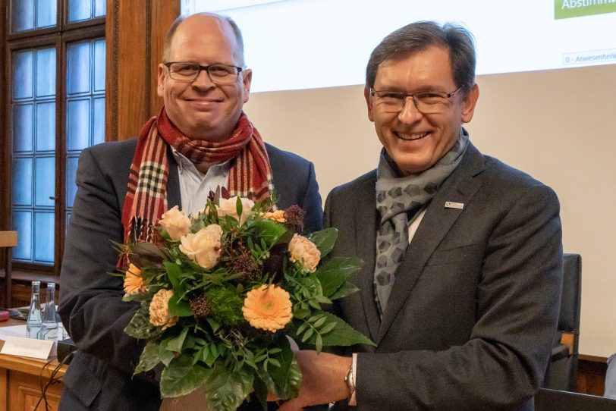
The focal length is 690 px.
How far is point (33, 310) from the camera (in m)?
2.60
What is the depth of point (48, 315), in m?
2.61
